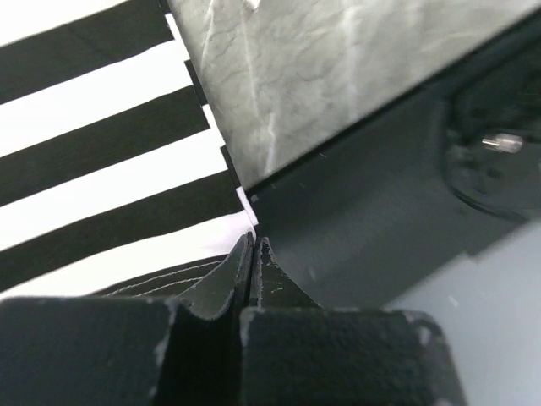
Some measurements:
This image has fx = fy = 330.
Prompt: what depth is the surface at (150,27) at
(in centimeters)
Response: 13.9

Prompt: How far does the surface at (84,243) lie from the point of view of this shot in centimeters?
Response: 16.0

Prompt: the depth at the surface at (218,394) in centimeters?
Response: 6.4

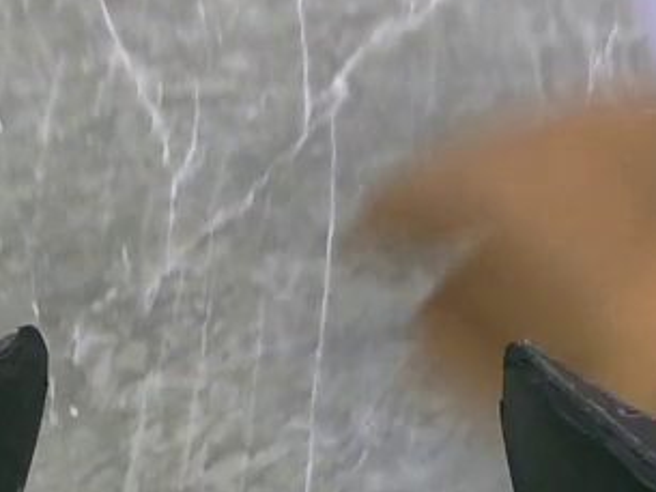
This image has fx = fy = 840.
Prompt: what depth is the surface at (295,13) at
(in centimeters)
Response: 57.5

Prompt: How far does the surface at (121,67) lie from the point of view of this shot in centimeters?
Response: 49.2

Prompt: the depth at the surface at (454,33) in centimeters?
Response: 65.5

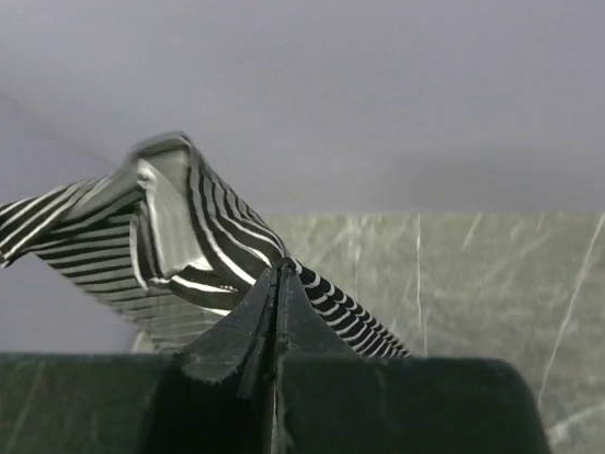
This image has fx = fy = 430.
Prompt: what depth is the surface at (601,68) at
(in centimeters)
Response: 36.3

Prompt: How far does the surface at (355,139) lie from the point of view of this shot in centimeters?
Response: 55.0

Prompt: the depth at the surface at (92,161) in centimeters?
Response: 84.0

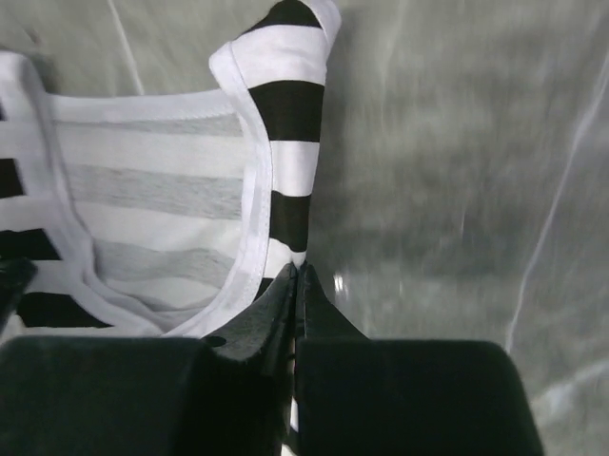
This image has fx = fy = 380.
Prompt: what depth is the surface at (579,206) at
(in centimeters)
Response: 14.5

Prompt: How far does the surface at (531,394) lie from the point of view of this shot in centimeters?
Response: 17.0

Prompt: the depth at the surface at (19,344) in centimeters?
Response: 3.4

